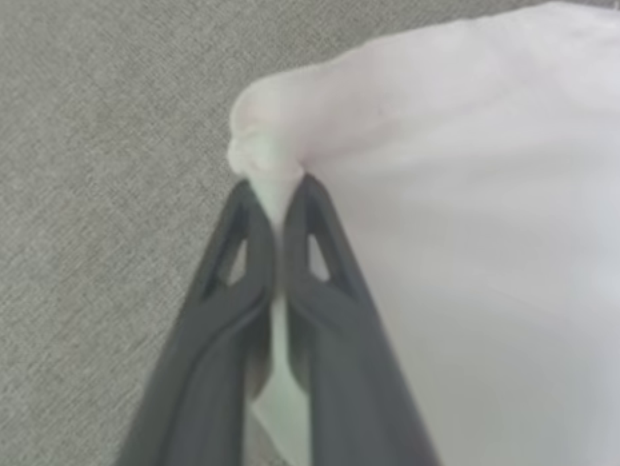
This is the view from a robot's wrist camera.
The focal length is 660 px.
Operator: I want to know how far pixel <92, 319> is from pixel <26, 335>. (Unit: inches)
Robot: Somewhere around 1.0 inches.
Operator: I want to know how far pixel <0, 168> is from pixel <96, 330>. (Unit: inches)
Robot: Somewhere around 3.0 inches.
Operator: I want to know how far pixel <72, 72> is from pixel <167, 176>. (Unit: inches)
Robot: Somewhere around 2.4 inches.
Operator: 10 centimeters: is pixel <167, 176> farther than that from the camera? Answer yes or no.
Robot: Yes.
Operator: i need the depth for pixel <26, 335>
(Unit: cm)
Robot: 23.3 centimeters.
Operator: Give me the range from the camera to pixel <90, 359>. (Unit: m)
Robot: 0.225 meters, roughly.
